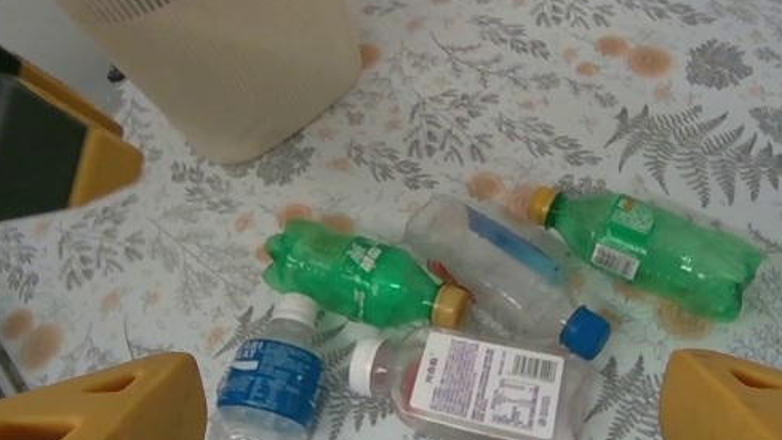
After a horizontal flip of the picture, which one should I tell a viewer is the rightmost, the green bottle @ (702, 268) or the white-capped bottle @ (485, 391)? Format: JSON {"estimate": "the white-capped bottle"}
If the gripper were directly over the green bottle @ (702, 268) but should be over the white-capped bottle @ (485, 391), which way should it shift to correct the error, left or right? Format: JSON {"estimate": "left"}
